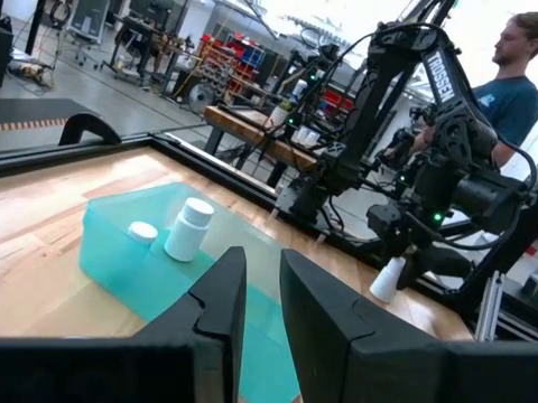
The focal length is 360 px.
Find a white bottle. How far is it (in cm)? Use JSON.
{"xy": [191, 225], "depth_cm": 42.9}
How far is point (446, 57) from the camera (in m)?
0.573
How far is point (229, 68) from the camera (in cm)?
406.7
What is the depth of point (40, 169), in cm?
49.4
